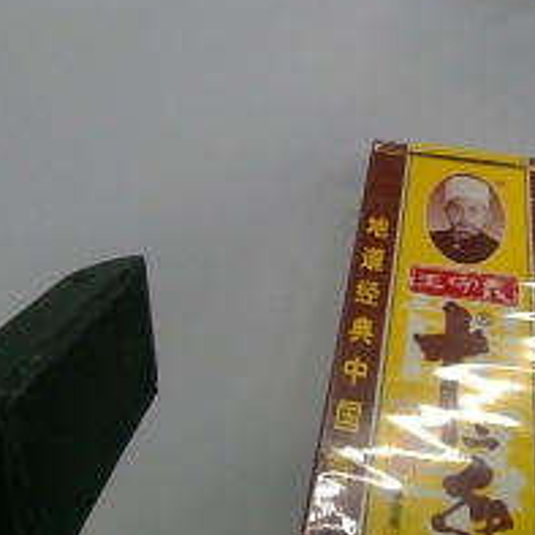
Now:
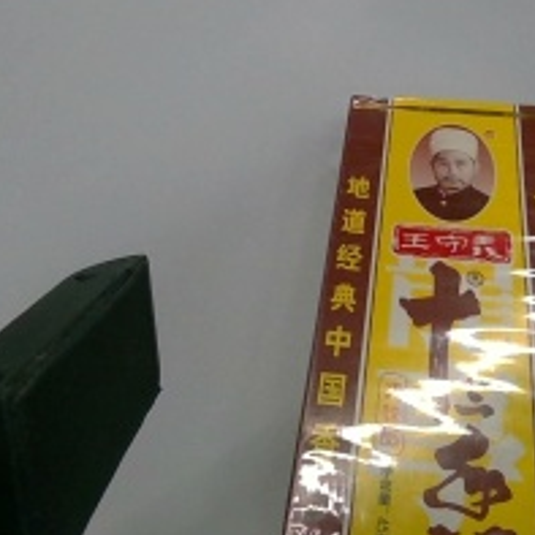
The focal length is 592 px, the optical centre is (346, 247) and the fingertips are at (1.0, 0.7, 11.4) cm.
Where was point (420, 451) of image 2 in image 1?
[428, 478]
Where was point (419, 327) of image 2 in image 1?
[431, 361]
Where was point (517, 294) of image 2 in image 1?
[522, 336]
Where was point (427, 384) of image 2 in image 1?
[437, 415]
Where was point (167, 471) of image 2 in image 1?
[184, 483]
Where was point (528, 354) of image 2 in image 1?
[531, 392]
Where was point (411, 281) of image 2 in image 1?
[425, 318]
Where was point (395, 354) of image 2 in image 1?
[408, 385]
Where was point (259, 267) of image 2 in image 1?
[278, 295]
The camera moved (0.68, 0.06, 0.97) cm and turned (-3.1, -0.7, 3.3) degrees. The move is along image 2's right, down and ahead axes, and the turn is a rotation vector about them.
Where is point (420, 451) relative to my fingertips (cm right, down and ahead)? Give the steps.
Match in image 1: (428, 478)
Lens distortion: small
Without the rotation = (428, 478) rotated by (3.1, 0.7, -3.3) degrees = (446, 437)
Disparity in x = 446 - 420 = 26 px
Pixels from centre = 446 - 346 = 100 px
Depth = (focal length * move right - pixels from centre * move ahead) / disparity = (592 * 0.68 - 100 * 0.97) / 26 = (402.56 - 97) / 26 = 305.56 / 26 = 11.8 cm
Right of the camera = (x - centre x) * depth / focal length = (420 - 346) * 11.8 / 592 = 1.5 cm
Down from the camera = (y - centre y) * depth / focal length = (451 - 247) * 11.8 / 592 = 4.1 cm
From the fingertips = (right, down, depth) - fingertips = (1.5, 4.1, 11.8) - (1.0, 0.7, 11.4) = (0.5, 3.4, 0.4) cm
Between the fingers? no
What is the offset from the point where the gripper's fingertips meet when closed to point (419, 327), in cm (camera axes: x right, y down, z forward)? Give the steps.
Match in image 1: (431, 361)
Lens distortion: small
Without the rotation = (431, 361) rotated by (3.1, 0.7, -3.3) degrees = (443, 323)
Disparity in x = 443 - 419 = 24 px
Pixels from centre = 443 - 346 = 97 px
Depth = (focal length * move right - pixels from centre * move ahead) / disparity = (592 * 0.68 - 97 * 0.97) / 24 = (402.56 - 94.09) / 24 = 308.47 / 24 = 12.9 cm
Right of the camera = (x - centre x) * depth / focal length = (419 - 346) * 12.9 / 592 = 1.6 cm
Down from the camera = (y - centre y) * depth / focal length = (327 - 247) * 12.9 / 592 = 1.7 cm
From the fingertips = (right, down, depth) - fingertips = (1.6, 1.7, 12.9) - (1.0, 0.7, 11.4) = (0.6, 1.0, 1.5) cm
Between the fingers? maybe
